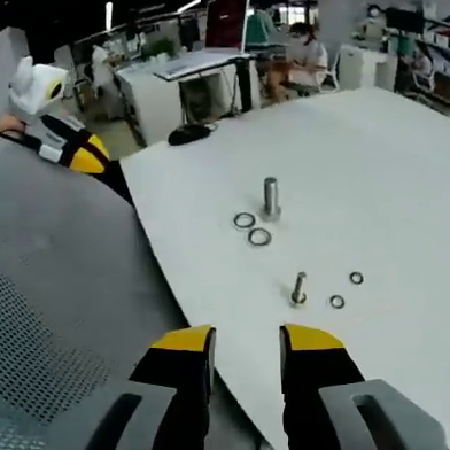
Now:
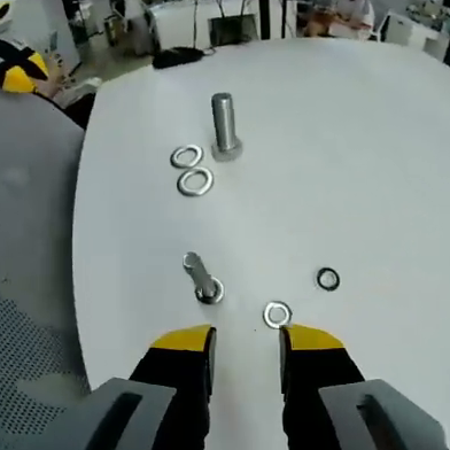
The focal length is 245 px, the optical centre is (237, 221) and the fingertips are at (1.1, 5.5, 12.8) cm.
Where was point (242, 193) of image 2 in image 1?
[292, 239]
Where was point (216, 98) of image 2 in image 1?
[266, 182]
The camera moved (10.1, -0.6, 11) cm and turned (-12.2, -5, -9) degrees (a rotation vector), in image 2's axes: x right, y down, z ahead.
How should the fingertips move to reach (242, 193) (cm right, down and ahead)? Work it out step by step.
In image 1: (292, 239)
Lens distortion: small
Corrected for the turn = (292, 239) rotated by (12.2, 5, 9) degrees = (316, 197)
Shift in x = 316 − 242 = 74 px
Pixels from centre = 316 − 237 = 79 px
Depth = (focal length × move right − pixels from centre × move ahead) ÷ shift = (245 × 10.1 − 79 × 11) ÷ 74 = (2474.5 − 869) ÷ 74 = 1605.5 ÷ 74 = 21.7 cm
Right of the camera = (x − centre x) × depth ÷ focal length = (242 − 237) × 21.7 ÷ 245 = 0.4 cm
Down from the camera = (y − centre y) × depth ÷ focal length = (193 − 221) × 21.7 ÷ 245 = -2.5 cm
Offset = (right, down, depth) − fingertips = (0.4, -2.5, 21.7) − (1.1, 5.5, 12.8) = (-0.7, -8.0, 8.9) cm
Between the fingers? no
